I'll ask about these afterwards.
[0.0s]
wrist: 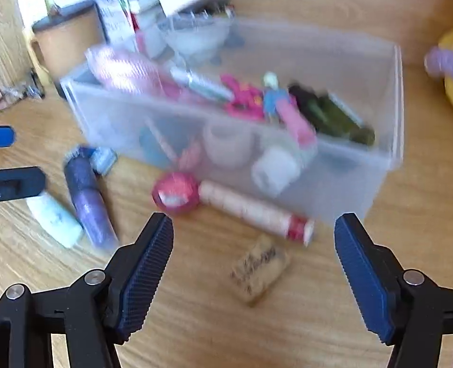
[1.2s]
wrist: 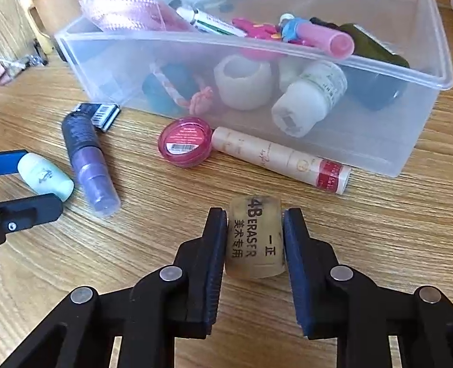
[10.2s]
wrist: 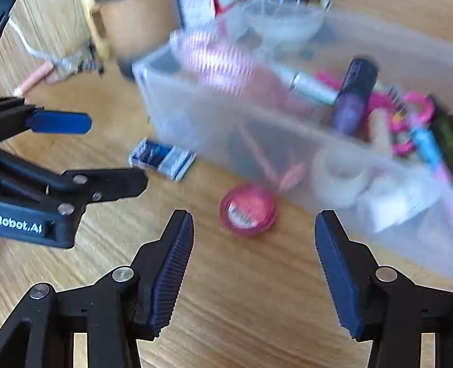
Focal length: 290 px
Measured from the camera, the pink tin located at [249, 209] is 18.4 cm away.
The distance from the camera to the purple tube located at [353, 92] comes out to 19.9 cm.
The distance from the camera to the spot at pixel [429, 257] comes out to 13.8 cm.
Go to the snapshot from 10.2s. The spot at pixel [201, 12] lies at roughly 30.6 cm from the camera.
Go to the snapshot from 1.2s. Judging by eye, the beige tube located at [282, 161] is 15.6 cm from the camera.
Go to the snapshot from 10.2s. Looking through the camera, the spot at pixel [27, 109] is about 17.6 cm away.
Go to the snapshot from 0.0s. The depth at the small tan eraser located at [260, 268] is 16.6 cm.
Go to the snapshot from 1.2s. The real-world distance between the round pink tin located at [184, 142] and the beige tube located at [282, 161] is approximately 6.2 cm.
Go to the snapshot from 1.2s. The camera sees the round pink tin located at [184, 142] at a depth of 17.9 cm.
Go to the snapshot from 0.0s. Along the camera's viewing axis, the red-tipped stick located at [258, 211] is 19.0 cm out.
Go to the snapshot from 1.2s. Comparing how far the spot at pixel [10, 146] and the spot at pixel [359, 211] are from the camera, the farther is the spot at pixel [10, 146].
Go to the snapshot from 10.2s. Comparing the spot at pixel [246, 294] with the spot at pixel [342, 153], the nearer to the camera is the spot at pixel [342, 153].
